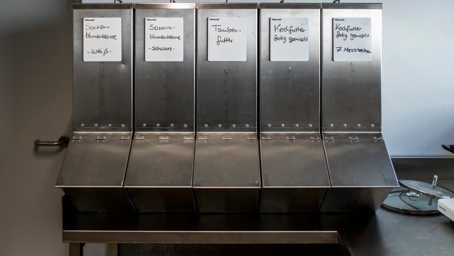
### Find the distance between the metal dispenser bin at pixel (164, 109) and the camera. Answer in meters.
1.18

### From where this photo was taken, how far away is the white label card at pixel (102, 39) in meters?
1.17

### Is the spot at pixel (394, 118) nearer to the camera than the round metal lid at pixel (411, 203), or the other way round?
round metal lid at pixel (411, 203)

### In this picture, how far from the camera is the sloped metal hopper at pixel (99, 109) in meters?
1.18

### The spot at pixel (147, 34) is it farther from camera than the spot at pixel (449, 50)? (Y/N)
N.

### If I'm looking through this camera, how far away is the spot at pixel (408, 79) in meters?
1.48

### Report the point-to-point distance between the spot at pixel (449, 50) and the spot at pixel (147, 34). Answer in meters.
1.22

